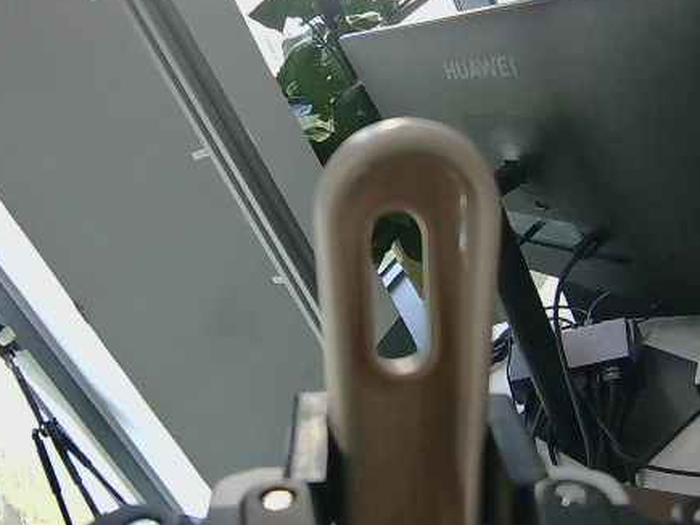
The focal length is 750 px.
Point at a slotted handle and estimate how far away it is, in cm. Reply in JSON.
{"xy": [406, 416], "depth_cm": 13.4}
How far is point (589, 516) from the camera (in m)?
0.10
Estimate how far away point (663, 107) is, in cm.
54.5
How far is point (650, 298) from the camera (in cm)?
71.9
